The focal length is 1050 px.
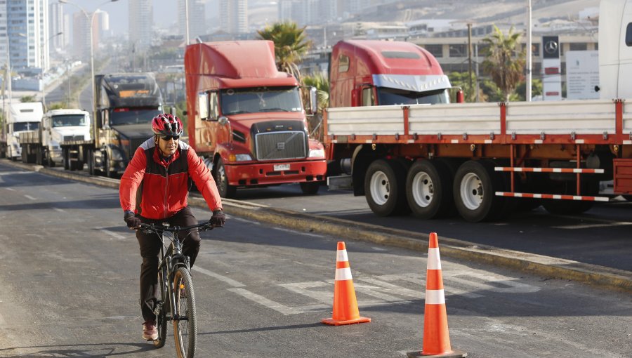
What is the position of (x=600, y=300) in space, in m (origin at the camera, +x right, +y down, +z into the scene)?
(2.68, 1.15, 9.90)

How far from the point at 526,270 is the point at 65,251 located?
21.6 ft

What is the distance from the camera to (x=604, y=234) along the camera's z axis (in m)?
15.2

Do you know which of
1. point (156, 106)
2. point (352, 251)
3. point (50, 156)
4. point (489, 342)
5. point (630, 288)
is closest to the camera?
point (489, 342)

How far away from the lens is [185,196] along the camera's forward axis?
8.05 m

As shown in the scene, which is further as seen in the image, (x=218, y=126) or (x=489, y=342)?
(x=218, y=126)

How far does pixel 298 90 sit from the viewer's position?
84.6 feet

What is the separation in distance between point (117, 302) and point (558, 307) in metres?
4.21

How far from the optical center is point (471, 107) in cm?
1684

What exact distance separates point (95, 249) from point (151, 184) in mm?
7346

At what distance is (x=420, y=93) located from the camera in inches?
941

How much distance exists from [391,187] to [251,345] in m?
10.7

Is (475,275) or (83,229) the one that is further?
(83,229)

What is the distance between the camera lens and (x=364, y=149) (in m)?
19.9

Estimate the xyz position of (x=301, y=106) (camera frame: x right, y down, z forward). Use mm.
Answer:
(-351, -1773, 25656)

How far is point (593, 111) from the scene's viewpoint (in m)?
14.7

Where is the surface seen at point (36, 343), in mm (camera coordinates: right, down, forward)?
(-2218, 1309, 8359)

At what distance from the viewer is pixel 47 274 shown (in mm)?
12438

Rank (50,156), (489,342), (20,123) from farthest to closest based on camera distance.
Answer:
1. (20,123)
2. (50,156)
3. (489,342)

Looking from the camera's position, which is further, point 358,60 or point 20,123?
point 20,123

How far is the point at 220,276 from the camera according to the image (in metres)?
12.0

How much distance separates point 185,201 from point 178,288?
0.91m

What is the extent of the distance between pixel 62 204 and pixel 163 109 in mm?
12111
